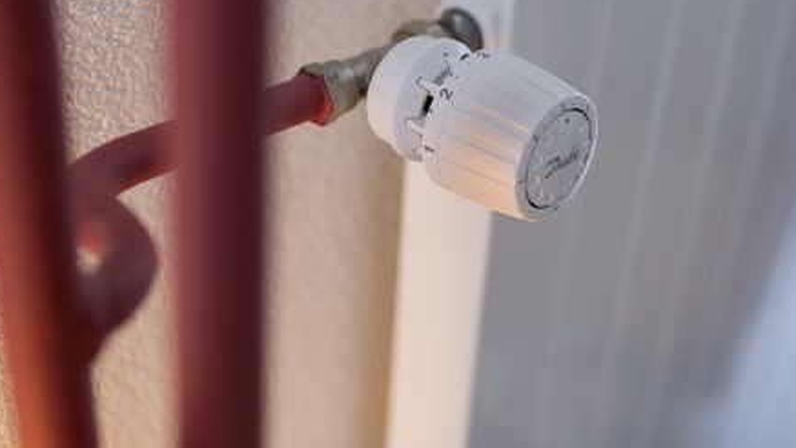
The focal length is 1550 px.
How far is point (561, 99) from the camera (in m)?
0.523
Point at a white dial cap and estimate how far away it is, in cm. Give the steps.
Pixel: (492, 128)
Edge pixels: (376, 73), (585, 172)
Span in pixels = sqrt((585 - 376)**2 + (172 - 73)**2) = 231 px
Real span ~ 7.9 cm
Depth = focal length * real span / span in pixels = 1550 * 7.9 / 231 = 53.0 cm
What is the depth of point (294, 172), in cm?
68.1
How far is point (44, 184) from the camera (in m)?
0.370
